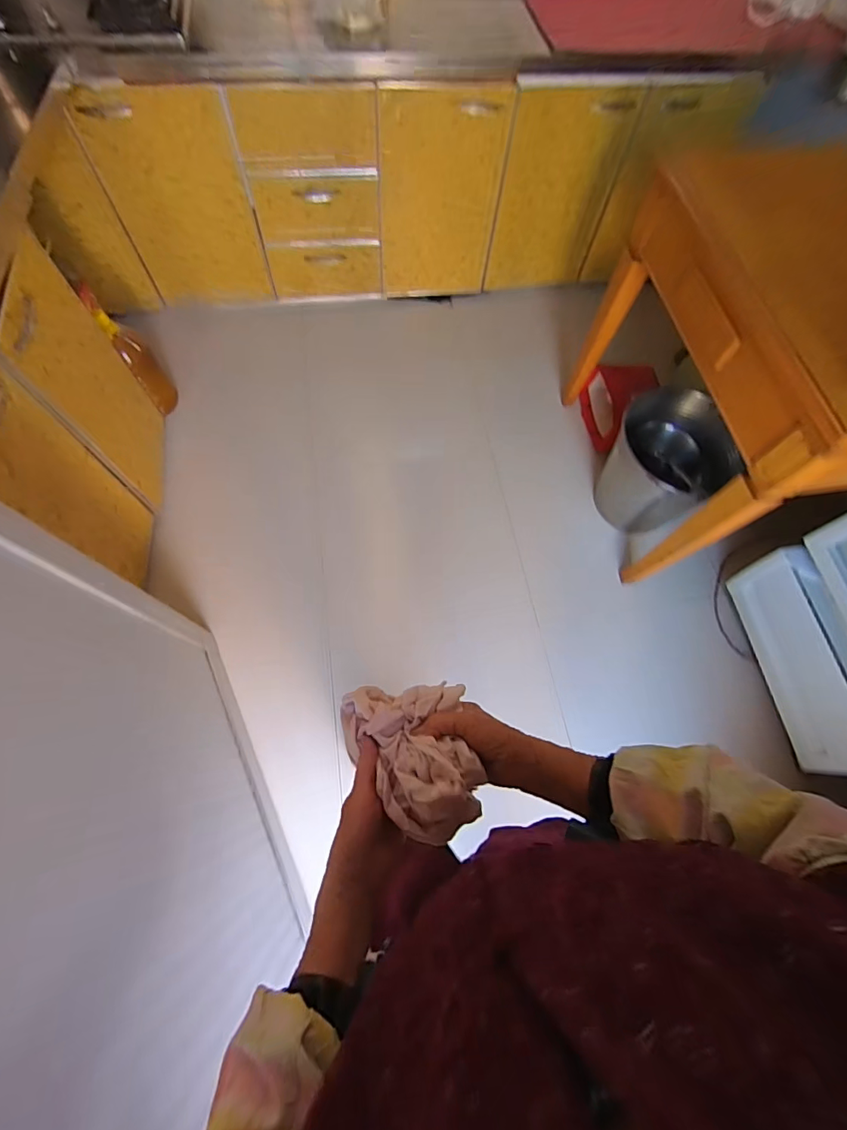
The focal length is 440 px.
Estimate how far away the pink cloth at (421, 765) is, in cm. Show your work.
Opposite edges: (422, 685), (422, 844)
Real size ≈ 15.1 cm
Apparent size = 844 - 685 = 159 px
Depth = focal length * real size / apparent size = 440 * 15.1 / 159 = 41.8 cm
